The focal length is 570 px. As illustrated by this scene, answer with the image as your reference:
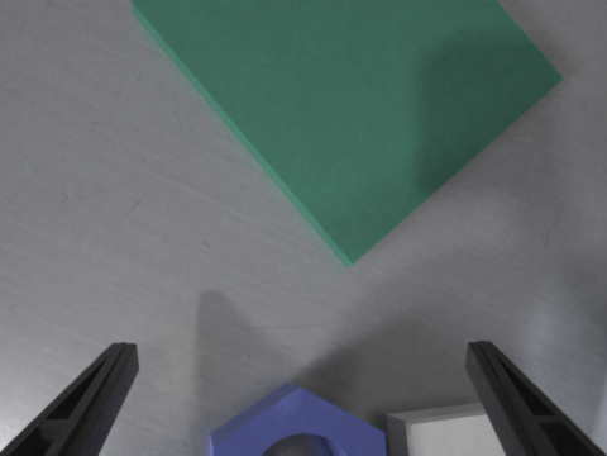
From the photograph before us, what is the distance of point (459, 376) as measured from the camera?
0.157 metres

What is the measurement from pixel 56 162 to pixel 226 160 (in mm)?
43

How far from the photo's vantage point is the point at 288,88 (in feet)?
0.520

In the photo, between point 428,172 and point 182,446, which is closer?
point 182,446

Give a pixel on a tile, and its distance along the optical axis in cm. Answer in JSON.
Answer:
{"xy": [355, 95], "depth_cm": 16.2}

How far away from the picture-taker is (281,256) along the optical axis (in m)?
0.155

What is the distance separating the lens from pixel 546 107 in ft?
0.594

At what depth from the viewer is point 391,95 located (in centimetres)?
16.4

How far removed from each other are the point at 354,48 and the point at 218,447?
4.41 inches

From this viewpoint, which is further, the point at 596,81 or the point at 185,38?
the point at 596,81

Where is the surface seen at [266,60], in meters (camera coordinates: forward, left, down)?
(0.159, 0.010, -0.046)

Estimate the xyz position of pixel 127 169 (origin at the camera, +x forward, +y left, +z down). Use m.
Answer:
(0.152, 0.046, -0.015)

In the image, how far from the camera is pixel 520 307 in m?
0.165

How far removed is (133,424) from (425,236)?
0.301 ft

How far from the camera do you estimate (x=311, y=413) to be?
0.128 meters

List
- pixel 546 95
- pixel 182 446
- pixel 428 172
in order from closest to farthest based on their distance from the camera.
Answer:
pixel 182 446
pixel 428 172
pixel 546 95

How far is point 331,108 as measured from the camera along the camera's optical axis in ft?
0.524

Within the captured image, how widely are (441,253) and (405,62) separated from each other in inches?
2.24
